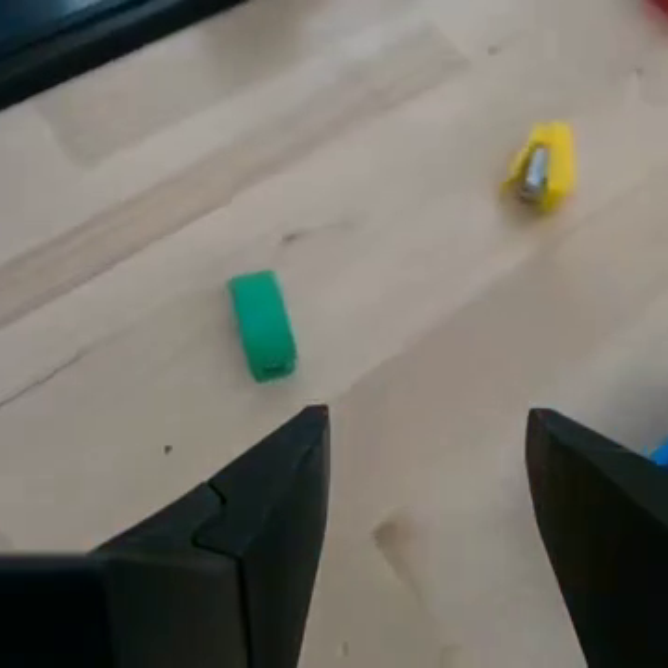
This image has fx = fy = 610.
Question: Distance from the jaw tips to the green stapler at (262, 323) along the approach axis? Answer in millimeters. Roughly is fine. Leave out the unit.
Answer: 103

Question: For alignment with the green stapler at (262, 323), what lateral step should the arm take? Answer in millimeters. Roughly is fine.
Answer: left: 51

